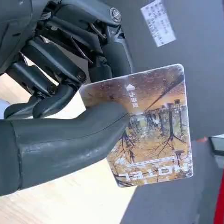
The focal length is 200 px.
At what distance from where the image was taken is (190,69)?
0.307 meters

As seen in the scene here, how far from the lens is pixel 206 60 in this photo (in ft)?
0.961

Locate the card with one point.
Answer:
[153, 128]

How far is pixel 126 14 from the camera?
0.275m

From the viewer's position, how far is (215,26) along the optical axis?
261 mm
